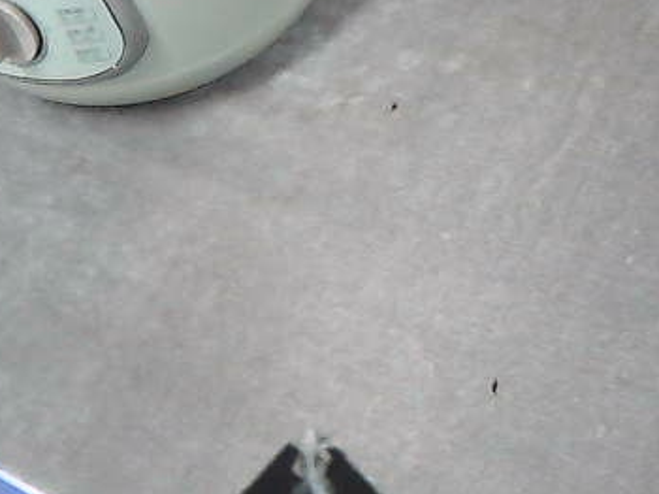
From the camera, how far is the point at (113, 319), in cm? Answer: 41.1cm
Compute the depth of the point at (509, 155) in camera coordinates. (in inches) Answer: 16.8in
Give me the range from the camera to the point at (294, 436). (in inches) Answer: 14.5in
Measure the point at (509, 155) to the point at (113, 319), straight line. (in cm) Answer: 21.1cm
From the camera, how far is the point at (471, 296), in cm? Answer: 39.0cm
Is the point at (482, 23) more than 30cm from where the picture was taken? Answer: yes
